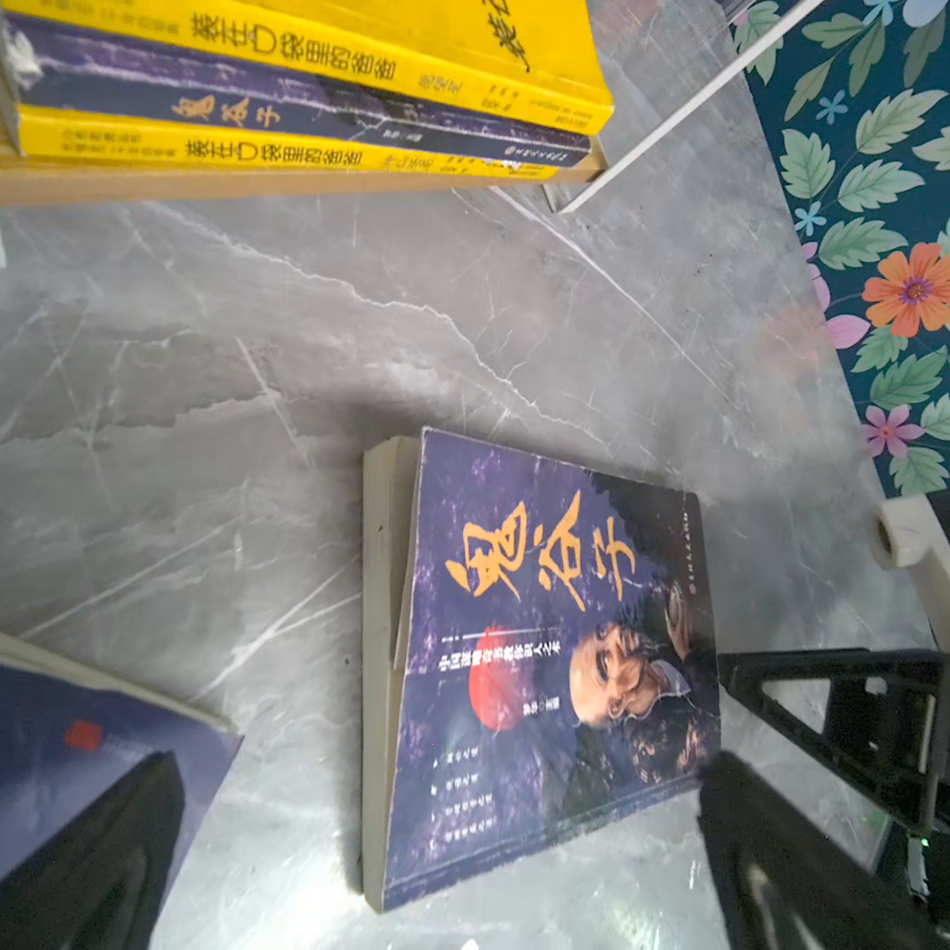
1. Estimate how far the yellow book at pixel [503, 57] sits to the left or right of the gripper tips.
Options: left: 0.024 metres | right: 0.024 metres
right: 0.024 metres
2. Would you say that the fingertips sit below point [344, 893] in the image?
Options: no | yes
no
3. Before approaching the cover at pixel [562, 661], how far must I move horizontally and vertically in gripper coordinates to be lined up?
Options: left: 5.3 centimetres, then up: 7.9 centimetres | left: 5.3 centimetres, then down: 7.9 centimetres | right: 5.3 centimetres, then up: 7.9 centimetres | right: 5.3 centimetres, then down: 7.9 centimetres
right: 5.3 centimetres, then down: 7.9 centimetres
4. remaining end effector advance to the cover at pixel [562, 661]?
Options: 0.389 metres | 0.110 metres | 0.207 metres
0.110 metres
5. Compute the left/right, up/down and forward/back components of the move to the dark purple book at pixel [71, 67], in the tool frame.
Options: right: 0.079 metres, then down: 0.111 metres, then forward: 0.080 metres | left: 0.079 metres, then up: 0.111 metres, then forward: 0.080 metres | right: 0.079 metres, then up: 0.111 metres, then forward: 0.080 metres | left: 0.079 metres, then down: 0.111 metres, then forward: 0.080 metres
left: 0.079 metres, then up: 0.111 metres, then forward: 0.080 metres
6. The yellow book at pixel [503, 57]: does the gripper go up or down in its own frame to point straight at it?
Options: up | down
up
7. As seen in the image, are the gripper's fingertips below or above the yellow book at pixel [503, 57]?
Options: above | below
below
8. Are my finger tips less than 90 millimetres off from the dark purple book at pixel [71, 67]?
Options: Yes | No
No
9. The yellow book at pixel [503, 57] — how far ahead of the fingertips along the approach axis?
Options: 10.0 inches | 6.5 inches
6.5 inches
